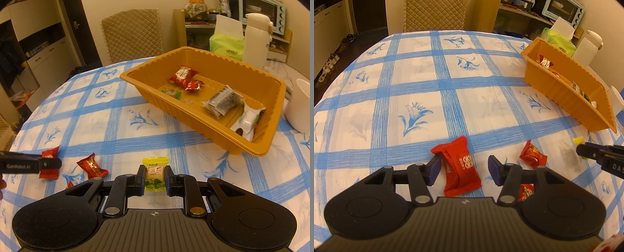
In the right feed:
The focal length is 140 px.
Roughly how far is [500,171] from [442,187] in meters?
0.082

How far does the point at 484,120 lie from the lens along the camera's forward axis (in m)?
0.217

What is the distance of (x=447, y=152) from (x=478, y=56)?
25.6 cm

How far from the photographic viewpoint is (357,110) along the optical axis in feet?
0.630

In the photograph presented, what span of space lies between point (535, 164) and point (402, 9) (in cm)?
127.2

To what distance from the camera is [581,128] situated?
0.802ft

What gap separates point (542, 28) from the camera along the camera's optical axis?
898 mm

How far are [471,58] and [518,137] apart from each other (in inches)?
8.06

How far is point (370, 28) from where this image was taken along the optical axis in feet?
6.189

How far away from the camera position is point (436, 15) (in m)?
0.765

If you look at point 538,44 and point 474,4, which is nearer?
point 538,44

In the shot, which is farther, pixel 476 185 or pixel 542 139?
pixel 542 139

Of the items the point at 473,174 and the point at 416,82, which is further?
the point at 416,82

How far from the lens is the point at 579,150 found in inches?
6.74

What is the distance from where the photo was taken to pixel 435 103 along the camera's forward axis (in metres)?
0.222

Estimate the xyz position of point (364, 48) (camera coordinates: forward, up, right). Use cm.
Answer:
(157.9, 111.7, -152.0)

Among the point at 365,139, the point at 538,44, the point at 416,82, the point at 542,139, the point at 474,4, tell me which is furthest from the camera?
the point at 474,4

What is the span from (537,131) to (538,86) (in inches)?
4.33

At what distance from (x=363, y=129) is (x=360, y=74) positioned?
14.7 centimetres

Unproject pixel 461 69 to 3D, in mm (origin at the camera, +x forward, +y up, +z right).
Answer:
(279, 108, -8)

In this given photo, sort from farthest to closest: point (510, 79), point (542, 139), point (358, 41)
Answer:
point (358, 41)
point (510, 79)
point (542, 139)

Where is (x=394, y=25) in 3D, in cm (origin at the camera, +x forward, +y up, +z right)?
(89.2, 80.3, -58.7)

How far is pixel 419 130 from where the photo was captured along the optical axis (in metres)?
0.192
